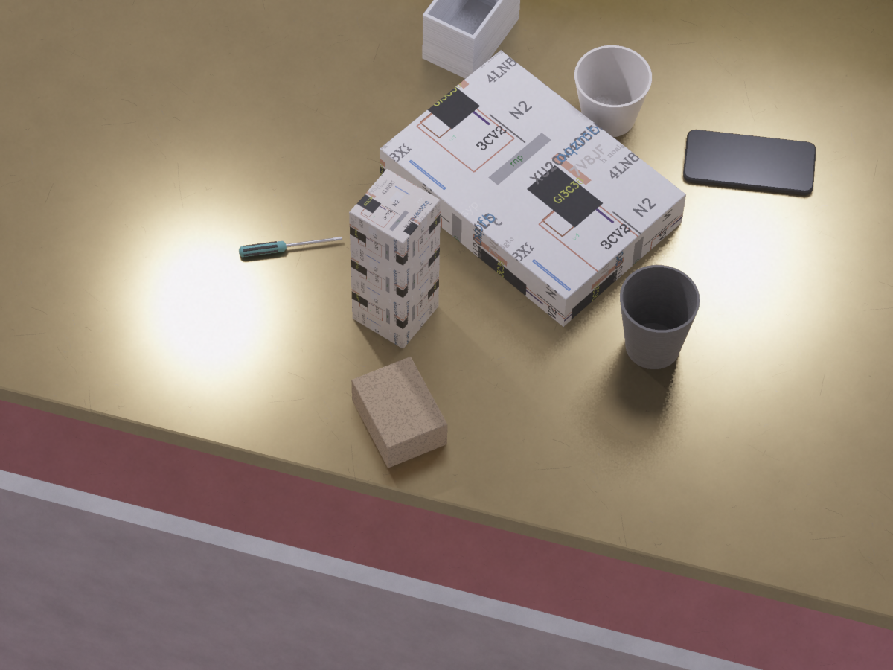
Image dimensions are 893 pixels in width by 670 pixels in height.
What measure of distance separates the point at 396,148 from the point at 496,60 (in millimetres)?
172

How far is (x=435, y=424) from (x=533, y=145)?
1.240 ft

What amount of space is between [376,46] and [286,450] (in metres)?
0.562

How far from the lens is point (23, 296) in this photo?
120.94 inches

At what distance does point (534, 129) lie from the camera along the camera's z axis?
10.276ft

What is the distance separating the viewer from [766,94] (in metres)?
3.235

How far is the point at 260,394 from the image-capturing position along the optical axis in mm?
3009

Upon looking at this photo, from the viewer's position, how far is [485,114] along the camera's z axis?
3143mm

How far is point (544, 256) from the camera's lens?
3041 millimetres

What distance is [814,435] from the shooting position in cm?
299.0

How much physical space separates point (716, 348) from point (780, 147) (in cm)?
28.4

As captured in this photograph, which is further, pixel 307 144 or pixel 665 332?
pixel 307 144

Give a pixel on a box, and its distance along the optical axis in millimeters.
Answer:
(535, 187), 3090 millimeters

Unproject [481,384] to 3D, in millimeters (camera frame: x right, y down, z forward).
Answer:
(39, 55, 3019)

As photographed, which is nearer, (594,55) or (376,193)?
(376,193)

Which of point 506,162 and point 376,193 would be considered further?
point 506,162

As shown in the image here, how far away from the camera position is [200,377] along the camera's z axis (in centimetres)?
301.9

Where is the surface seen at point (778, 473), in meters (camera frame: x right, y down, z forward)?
(0.360, 0.151, 2.964)
